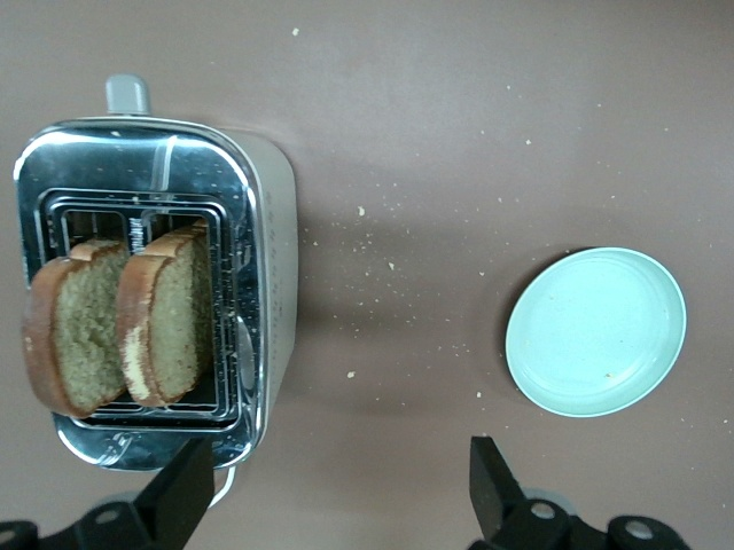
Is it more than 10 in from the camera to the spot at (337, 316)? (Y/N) Y
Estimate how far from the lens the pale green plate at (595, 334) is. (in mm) 500 mm
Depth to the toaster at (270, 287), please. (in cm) 30.4 cm
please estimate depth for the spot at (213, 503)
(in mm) 548 mm
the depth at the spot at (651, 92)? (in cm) 43.6 cm
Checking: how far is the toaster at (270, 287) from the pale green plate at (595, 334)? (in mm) 382 mm
